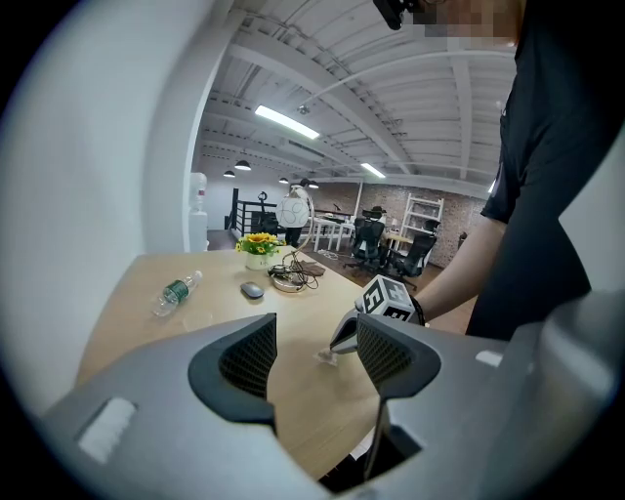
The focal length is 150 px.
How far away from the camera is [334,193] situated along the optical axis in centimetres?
536.9

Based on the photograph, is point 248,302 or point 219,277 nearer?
point 248,302

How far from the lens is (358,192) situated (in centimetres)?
500.3

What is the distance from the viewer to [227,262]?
694 mm

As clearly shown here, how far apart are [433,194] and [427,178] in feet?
1.734

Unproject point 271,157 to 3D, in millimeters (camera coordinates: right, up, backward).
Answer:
(-1524, 3240, -4761)

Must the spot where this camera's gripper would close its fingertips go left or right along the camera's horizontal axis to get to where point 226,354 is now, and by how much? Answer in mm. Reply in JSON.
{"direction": "left", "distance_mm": 44}

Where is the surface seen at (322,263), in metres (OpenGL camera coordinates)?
(0.177, -0.332, -3.004)

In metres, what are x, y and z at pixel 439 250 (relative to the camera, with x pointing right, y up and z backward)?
(3.771, -0.104, -3.641)

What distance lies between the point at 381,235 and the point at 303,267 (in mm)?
2080

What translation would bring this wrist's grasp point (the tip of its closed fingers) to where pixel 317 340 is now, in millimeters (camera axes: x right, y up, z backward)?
(2, -202, -253)

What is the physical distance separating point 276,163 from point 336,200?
9.088ft

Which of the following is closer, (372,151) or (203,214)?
(203,214)

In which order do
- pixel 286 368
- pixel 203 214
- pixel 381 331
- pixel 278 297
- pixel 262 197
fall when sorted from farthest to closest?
pixel 262 197, pixel 203 214, pixel 278 297, pixel 286 368, pixel 381 331

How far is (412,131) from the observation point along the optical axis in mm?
2145

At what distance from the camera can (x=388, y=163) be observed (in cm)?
353.0

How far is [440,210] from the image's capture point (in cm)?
332.5

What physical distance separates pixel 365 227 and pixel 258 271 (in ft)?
7.096

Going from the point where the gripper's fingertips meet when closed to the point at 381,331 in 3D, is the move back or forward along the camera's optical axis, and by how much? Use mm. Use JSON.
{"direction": "back", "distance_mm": 43}

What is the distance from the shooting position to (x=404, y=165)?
3.331m

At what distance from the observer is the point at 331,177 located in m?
5.400

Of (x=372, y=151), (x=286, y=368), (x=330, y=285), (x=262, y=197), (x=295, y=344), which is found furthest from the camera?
(x=372, y=151)

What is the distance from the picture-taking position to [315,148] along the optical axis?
11.878 ft

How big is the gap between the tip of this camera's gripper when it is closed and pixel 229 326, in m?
0.069

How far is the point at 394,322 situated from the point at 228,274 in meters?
0.673

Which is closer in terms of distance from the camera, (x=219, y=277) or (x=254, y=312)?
(x=254, y=312)

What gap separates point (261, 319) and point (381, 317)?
7.3 cm
